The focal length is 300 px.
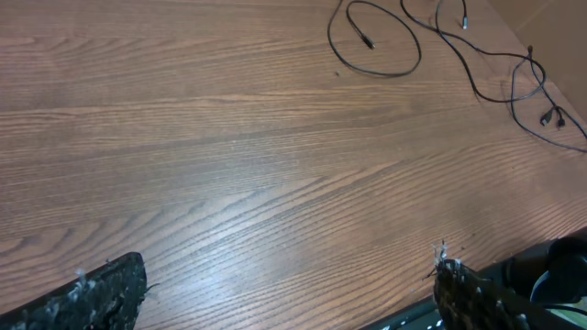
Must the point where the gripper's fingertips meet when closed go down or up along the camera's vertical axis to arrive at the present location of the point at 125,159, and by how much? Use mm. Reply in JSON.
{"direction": "up", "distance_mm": 42}

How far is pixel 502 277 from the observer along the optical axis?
0.426 meters

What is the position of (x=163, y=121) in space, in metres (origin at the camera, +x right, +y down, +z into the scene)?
(-0.181, -0.061, 0.412)

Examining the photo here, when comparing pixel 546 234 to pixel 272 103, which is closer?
pixel 272 103

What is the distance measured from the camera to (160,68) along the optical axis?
1.471 ft

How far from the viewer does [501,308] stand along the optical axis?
2.63 inches

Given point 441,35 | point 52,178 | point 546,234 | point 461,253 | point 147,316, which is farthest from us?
point 441,35

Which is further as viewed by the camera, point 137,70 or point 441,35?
point 441,35

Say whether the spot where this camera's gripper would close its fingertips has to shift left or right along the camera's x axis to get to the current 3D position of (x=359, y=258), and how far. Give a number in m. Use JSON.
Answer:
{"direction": "right", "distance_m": 0.090}

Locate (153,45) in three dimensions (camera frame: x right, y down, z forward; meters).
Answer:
(-0.221, -0.188, 0.463)

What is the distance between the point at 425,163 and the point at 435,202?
72mm

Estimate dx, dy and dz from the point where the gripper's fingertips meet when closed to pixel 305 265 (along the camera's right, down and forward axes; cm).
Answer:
(1.6, 9.5, 28.8)

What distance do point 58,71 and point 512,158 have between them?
0.806 m

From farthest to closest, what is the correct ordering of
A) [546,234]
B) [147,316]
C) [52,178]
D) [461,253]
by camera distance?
[546,234], [461,253], [52,178], [147,316]

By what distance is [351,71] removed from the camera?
0.577 metres

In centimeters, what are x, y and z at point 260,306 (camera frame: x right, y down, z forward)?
(-4.0, 16.5, 34.5)

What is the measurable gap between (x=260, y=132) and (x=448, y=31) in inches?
24.41

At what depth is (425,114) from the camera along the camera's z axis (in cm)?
58.8

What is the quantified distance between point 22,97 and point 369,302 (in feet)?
1.674

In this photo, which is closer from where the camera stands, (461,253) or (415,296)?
(415,296)

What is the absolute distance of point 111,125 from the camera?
1.270 feet

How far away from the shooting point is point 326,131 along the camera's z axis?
1.612ft

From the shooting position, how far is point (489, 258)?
1.570 feet

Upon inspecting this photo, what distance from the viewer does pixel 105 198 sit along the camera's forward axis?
346 millimetres

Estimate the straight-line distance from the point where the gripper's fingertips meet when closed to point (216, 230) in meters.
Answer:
0.293

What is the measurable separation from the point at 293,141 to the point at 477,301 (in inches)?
15.65

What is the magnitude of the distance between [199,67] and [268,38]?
0.491 ft
